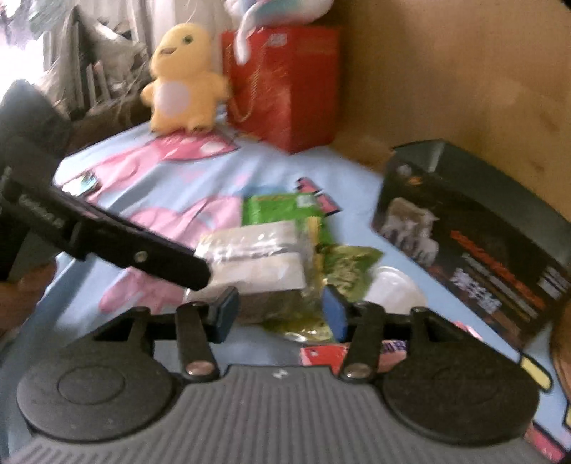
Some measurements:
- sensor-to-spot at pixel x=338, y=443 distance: 3.4 cm.
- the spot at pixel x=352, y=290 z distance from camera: 19.2 cm.
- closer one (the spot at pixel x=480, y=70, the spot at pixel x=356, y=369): The spot at pixel x=356, y=369.
